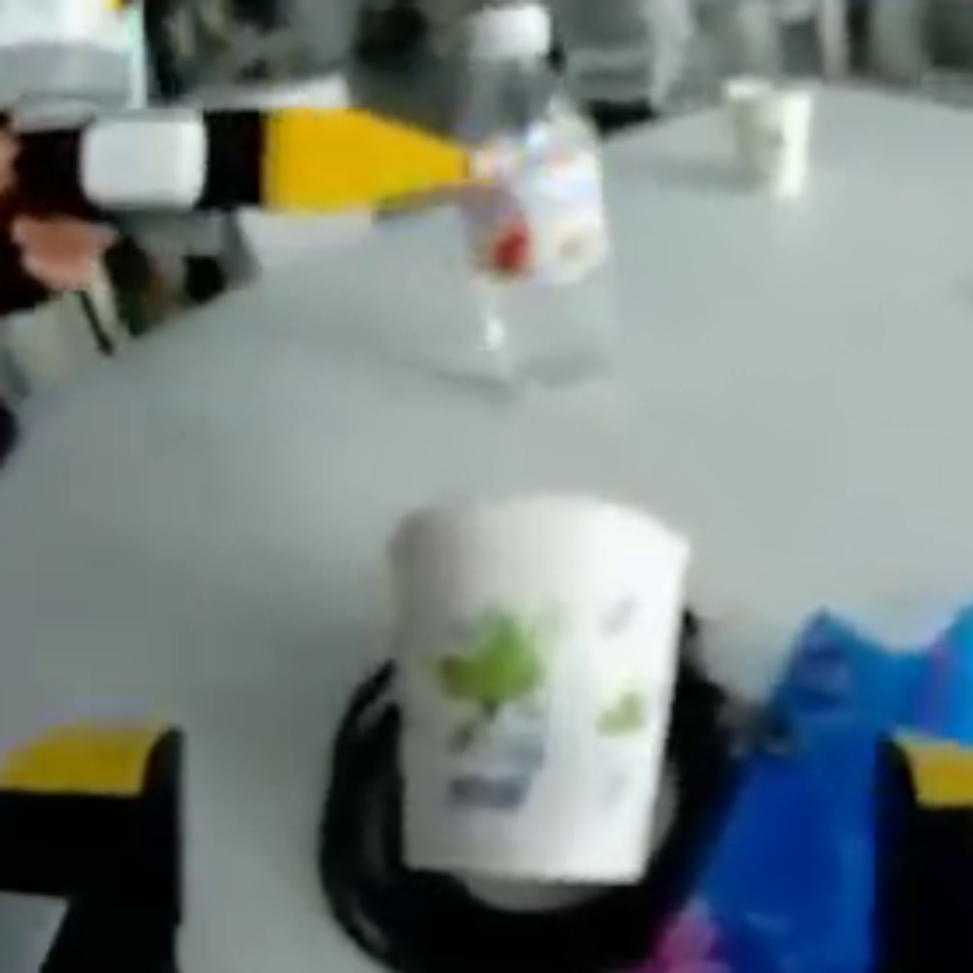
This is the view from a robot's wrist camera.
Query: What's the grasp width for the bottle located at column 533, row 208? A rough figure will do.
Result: 0.06 m
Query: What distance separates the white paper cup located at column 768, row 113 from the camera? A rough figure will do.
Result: 0.52 m
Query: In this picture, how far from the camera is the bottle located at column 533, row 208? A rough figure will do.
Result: 0.29 m
